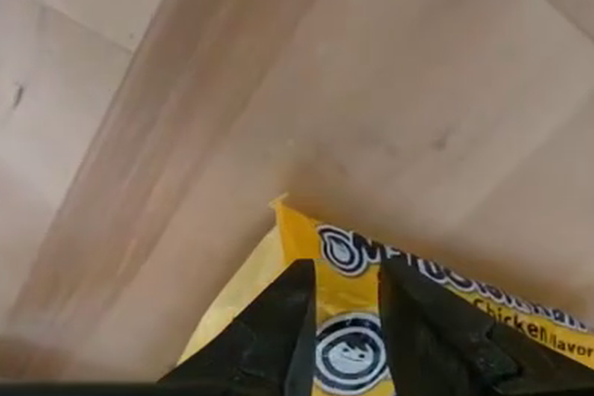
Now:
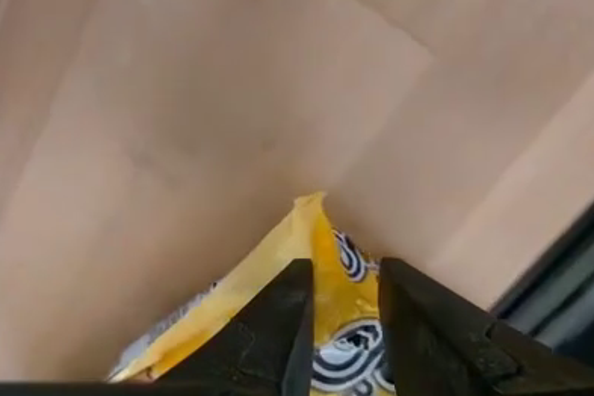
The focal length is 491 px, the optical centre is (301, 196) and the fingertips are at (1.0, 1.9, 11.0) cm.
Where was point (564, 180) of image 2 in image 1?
out of view
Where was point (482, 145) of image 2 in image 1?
out of view
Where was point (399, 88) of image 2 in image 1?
[575, 97]
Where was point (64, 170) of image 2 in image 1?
[250, 154]
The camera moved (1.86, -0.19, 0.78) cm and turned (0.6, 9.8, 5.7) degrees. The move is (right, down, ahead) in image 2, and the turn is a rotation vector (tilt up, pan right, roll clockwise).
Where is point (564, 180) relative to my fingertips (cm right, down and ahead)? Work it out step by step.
In image 1: out of view, so can't triangulate
Estimated depth ≈ 15.2 cm
Right of the camera = (x - centre x) * depth / focal length = (564 - 301) * 15.2 / 491 = 8.1 cm
Down from the camera = (y - centre y) * depth / focal length = (180 - 196) * 15.2 / 491 = -0.5 cm
Offset = (right, down, depth) - fingertips = (8.1, -0.5, 15.2) - (1.0, 1.9, 11.0) = (7.1, -2.4, 4.2) cm
Between the fingers? no
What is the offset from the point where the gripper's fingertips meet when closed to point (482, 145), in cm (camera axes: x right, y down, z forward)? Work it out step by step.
In image 1: out of view, so can't triangulate
Estimated depth ≈ 13.4 cm
Right of the camera = (x - centre x) * depth / focal length = (482 - 301) * 13.4 / 491 = 4.9 cm
Down from the camera = (y - centre y) * depth / focal length = (145 - 196) * 13.4 / 491 = -1.4 cm
Offset = (right, down, depth) - fingertips = (4.9, -1.4, 13.4) - (1.0, 1.9, 11.0) = (3.9, -3.3, 2.4) cm
Between the fingers? no
